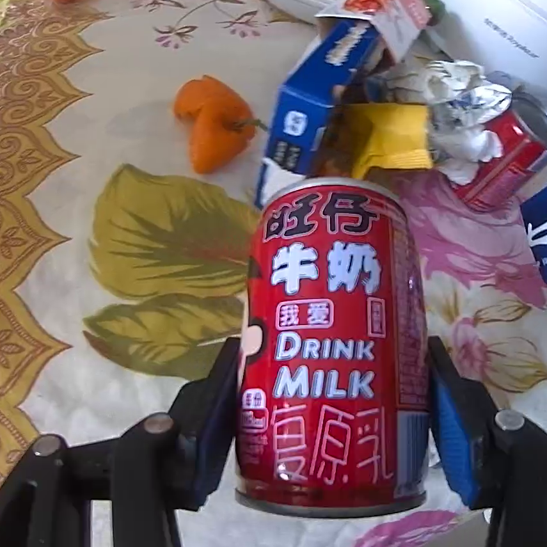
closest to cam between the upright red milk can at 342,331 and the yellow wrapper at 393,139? the upright red milk can
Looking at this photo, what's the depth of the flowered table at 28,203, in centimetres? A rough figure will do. 18 centimetres
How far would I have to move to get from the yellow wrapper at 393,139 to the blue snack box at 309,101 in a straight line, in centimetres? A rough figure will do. 5 centimetres
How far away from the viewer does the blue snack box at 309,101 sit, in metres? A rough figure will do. 0.16 metres
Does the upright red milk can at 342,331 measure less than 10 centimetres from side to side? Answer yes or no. yes
